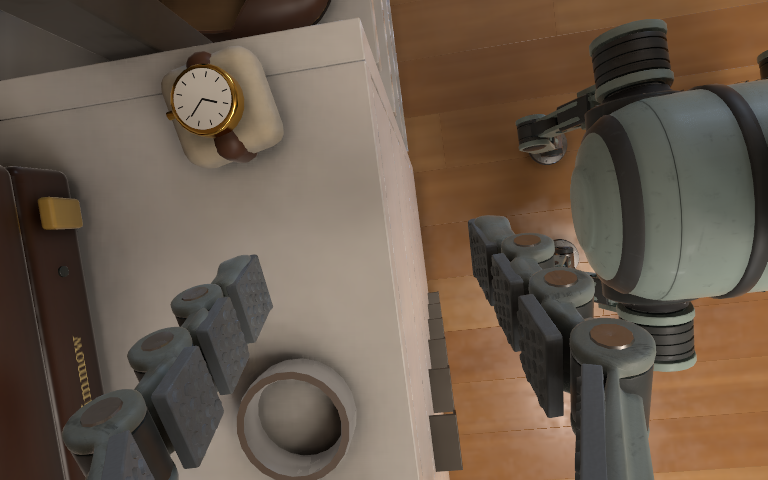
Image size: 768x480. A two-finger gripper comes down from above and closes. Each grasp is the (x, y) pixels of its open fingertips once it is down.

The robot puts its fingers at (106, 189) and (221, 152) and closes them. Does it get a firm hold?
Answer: No

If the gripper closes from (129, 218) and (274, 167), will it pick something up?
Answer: No

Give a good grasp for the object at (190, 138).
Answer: [[170, 137], [295, 88]]

